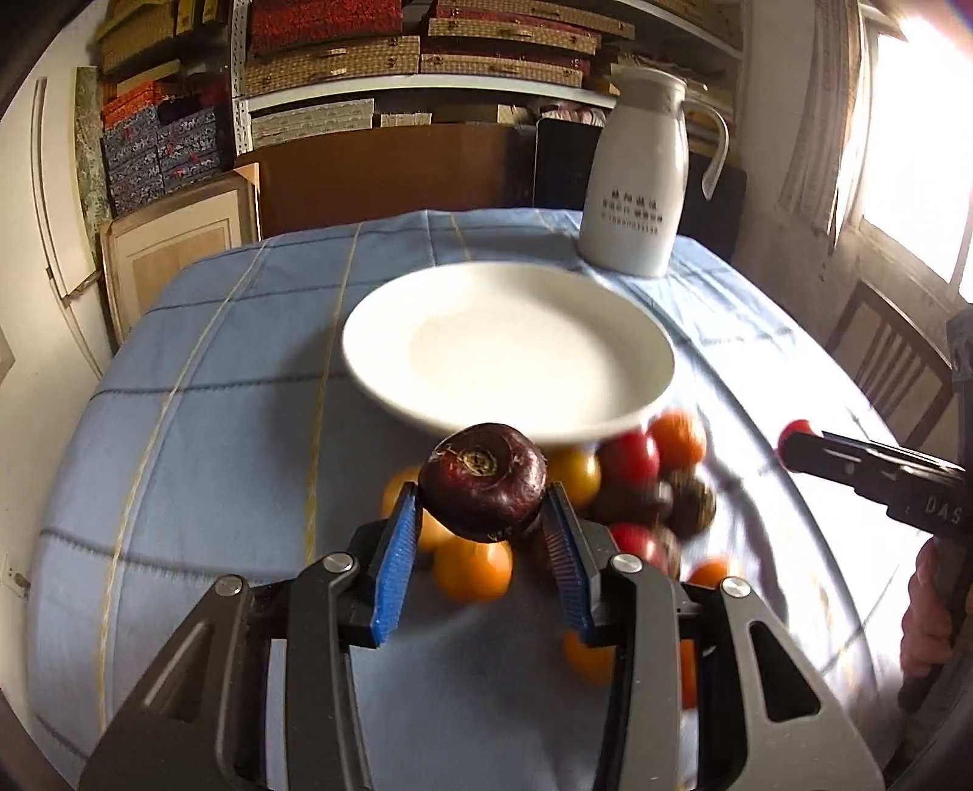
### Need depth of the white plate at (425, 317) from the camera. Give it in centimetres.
33.6 cm.

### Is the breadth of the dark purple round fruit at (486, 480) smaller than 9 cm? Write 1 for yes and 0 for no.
1

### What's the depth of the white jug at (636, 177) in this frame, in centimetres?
37.9 cm.

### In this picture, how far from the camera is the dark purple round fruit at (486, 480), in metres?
0.113 m.

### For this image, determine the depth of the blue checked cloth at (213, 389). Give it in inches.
10.3 in.

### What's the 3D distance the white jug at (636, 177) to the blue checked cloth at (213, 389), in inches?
20.3 in.

